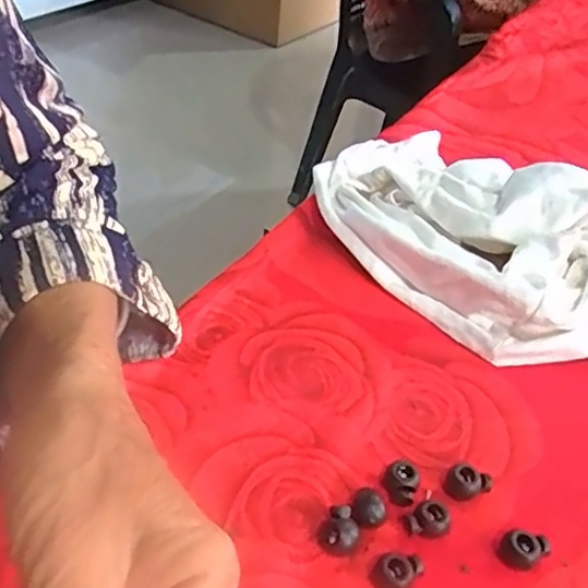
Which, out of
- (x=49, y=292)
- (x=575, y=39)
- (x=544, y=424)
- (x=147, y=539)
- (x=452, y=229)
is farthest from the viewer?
(x=575, y=39)

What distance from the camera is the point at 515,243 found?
1.195 feet

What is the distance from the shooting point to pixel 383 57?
1.021m

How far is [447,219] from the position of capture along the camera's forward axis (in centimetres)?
38.2

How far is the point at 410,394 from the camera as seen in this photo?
335 mm

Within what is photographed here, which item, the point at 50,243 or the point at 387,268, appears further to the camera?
the point at 387,268

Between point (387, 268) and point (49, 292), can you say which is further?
point (387, 268)

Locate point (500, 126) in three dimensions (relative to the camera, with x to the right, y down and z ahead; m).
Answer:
(0.183, -0.149, 0.572)

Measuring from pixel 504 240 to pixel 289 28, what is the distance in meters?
1.636

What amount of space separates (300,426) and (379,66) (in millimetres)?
858

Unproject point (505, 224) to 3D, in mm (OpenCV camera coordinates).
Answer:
(121, -40, 368)

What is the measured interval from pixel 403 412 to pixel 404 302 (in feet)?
0.259

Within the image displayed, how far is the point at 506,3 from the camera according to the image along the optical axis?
897 mm

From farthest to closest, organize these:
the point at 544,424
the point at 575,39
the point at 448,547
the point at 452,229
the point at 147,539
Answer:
1. the point at 575,39
2. the point at 452,229
3. the point at 544,424
4. the point at 448,547
5. the point at 147,539

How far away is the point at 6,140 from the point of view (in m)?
0.276

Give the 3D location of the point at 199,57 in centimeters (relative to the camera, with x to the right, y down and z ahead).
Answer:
(-28.4, -70.7, 191.5)

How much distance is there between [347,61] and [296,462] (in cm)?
94.1

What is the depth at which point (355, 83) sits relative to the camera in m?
1.098

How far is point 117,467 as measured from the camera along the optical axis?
18.7cm

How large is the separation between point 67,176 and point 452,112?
0.392 m

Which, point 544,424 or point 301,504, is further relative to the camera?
point 544,424

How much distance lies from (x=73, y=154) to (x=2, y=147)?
0.041 m

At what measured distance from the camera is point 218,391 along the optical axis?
1.058 feet
